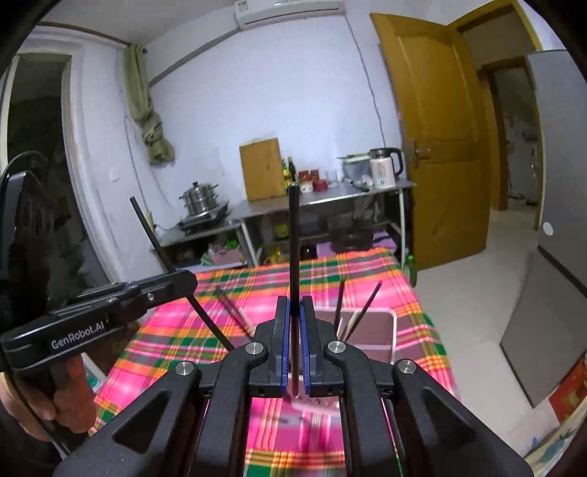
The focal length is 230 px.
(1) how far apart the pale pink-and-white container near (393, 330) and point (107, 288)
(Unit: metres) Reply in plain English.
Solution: The actual distance between the pale pink-and-white container near (393, 330) and point (107, 288) is close to 0.29m.
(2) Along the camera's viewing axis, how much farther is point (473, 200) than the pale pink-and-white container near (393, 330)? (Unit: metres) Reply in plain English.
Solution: With the pale pink-and-white container near (393, 330) set to zero depth, point (473, 200) sits at 1.08m.
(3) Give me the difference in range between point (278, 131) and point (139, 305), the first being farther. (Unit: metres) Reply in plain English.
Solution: In this image, point (278, 131) is behind point (139, 305) by roughly 1.43m.
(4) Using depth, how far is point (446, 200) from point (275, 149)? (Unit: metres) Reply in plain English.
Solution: The Euclidean distance from point (446, 200) to point (275, 149) measures 1.29m.
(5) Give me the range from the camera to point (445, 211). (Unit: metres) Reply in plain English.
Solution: The z-distance from the camera to point (445, 211) is 1.35m.
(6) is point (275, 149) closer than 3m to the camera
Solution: Yes.
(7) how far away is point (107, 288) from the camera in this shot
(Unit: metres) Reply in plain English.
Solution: Point (107, 288) is at a depth of 0.13m.
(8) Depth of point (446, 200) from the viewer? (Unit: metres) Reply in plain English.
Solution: From the viewpoint of this photo, point (446, 200) is 1.32m away.
